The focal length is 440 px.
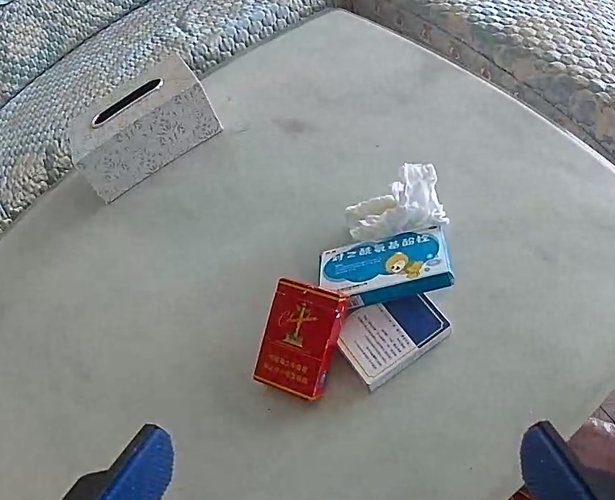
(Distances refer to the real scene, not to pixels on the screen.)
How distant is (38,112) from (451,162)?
982 millimetres

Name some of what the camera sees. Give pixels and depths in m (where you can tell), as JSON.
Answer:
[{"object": "pale table", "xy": [135, 394], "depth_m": 0.388}, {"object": "red pack", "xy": [298, 337], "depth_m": 0.338}, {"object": "crumpled white tissue", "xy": [399, 199]}, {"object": "blue-and-white box", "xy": [394, 341], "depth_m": 0.337}, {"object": "light-blue box", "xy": [388, 264], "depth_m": 0.355}]

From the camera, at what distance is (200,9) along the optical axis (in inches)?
37.89

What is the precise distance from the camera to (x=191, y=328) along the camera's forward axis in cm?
41.2

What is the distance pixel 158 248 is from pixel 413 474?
0.352m

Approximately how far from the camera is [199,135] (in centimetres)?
54.9

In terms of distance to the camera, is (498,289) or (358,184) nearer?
(498,289)

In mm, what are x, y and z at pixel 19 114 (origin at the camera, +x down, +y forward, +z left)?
(-379, 957, 768)

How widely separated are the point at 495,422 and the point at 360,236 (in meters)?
0.199

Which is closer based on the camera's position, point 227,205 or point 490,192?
point 490,192

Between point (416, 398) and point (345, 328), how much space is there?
0.081 meters

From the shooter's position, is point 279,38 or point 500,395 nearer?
point 500,395

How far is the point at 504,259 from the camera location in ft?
1.227

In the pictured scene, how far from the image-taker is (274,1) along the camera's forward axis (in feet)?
2.899

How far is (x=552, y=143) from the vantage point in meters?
0.433

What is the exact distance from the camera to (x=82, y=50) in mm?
1060

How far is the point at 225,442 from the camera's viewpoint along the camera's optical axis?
344mm

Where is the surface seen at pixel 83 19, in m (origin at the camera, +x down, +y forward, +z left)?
(-0.687, 1.051, 0.660)
